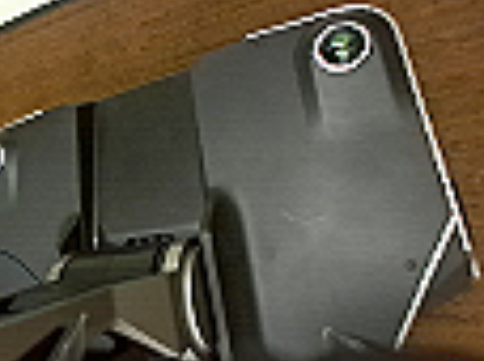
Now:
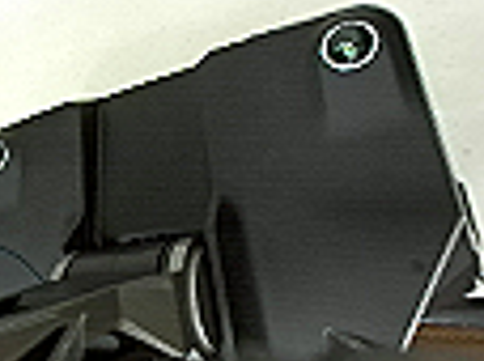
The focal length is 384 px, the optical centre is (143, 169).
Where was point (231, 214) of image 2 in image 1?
[226, 214]
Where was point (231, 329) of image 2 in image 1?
[227, 330]
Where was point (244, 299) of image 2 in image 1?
[239, 299]
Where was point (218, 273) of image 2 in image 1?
[214, 274]
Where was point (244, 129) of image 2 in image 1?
[238, 130]
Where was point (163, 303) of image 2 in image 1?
[158, 303]
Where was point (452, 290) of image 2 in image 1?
[444, 291]
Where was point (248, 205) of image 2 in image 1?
[243, 206]
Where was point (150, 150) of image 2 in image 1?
[146, 151]
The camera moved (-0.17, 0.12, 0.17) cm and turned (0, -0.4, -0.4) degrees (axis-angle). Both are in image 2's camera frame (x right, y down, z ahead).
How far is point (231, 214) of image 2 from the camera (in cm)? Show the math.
In image 1: (226, 214)
Lens distortion: small
Without the rotation = (226, 214) rotated by (0, 0.4, 0.4) degrees = (228, 215)
Parallax in x = 228 - 231 = -3 px, too small to triangulate
Depth by eye ≈ 43.2 cm
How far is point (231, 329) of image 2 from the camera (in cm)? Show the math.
In image 1: (227, 330)
Lens distortion: small
Without the rotation = (227, 330) rotated by (0, 0.4, 0.4) degrees = (229, 331)
Parallax in x = 229 - 231 = -2 px, too small to triangulate
Depth by eye ≈ 38.7 cm
